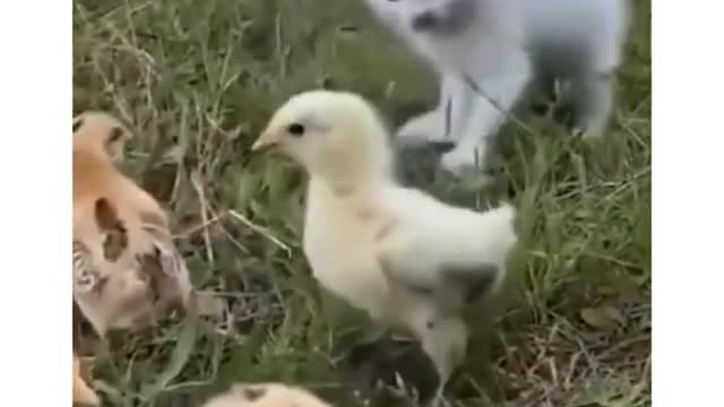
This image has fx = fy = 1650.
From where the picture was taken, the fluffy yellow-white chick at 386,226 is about 59.1 centimeters away.
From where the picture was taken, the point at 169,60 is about 59.9 centimeters away.
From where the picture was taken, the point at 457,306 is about 58.9 centimeters away.
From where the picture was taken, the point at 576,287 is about 58.5 centimeters away.
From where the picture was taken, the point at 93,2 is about 60.1 centimeters away.
